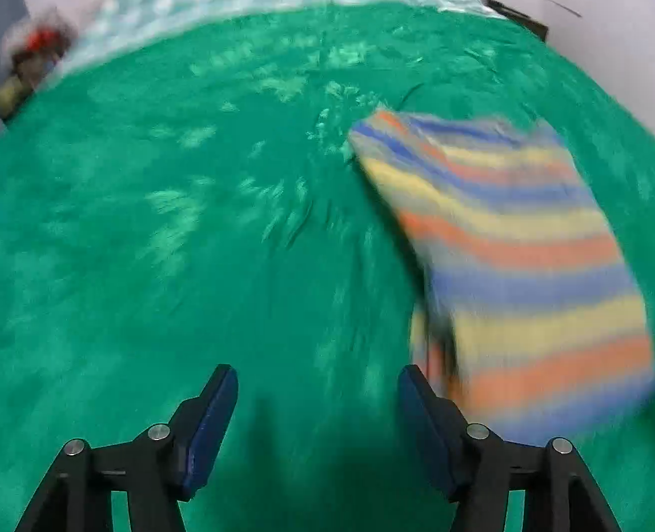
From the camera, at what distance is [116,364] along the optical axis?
15.2cm

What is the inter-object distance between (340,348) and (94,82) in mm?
804

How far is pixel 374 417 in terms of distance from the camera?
135 mm

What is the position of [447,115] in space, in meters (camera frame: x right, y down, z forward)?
(0.117, -0.149, 0.262)

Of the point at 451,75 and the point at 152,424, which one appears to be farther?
the point at 451,75

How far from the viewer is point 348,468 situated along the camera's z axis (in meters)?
0.123

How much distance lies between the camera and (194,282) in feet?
0.592

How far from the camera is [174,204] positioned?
0.217m

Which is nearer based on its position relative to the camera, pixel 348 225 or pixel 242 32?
pixel 348 225

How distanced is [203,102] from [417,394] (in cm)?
36.0

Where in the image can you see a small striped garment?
(510, 258)

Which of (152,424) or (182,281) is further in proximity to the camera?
(182,281)

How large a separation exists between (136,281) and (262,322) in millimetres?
98

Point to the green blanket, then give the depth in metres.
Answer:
(219, 219), 0.206 metres

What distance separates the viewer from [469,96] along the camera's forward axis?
0.951ft

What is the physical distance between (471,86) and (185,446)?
0.422 metres

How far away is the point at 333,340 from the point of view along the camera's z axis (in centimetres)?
15.7

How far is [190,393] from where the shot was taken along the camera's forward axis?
146 millimetres

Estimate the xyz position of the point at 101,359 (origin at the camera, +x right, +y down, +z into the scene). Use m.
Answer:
(-0.145, 0.058, 0.153)
